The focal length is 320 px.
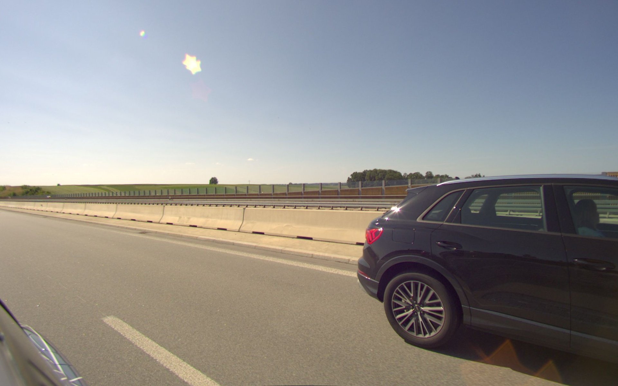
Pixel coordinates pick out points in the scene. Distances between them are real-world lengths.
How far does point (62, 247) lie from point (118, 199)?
54879 millimetres

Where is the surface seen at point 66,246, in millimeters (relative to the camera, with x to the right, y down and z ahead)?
(-7379, 1645, 9969)

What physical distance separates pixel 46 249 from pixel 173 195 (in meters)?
36.8

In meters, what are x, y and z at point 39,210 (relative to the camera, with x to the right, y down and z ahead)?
(-27.01, 1.82, 32.77)

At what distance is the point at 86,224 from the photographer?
60.3ft

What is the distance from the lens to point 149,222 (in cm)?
1559

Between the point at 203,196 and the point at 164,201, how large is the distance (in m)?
7.82

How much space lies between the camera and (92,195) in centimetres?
6846

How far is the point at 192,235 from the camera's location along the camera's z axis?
1115 cm

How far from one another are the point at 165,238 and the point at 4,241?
5.62 meters

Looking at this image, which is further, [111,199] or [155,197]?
[111,199]

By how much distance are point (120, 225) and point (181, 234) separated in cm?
619

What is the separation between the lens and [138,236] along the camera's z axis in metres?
12.3

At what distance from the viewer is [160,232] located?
12607 millimetres

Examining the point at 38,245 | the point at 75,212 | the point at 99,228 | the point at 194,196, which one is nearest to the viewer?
the point at 38,245

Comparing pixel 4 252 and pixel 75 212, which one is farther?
pixel 75 212

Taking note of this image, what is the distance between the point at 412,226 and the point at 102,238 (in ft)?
38.6

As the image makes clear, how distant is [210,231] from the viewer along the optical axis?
451 inches

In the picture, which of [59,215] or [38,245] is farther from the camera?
[59,215]

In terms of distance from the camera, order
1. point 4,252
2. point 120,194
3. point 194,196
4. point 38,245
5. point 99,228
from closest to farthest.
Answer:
point 4,252
point 38,245
point 99,228
point 194,196
point 120,194

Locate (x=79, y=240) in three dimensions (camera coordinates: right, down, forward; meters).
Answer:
(-7.91, 1.66, 11.29)

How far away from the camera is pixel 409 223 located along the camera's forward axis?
12.5 feet

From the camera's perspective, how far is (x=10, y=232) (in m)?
14.5
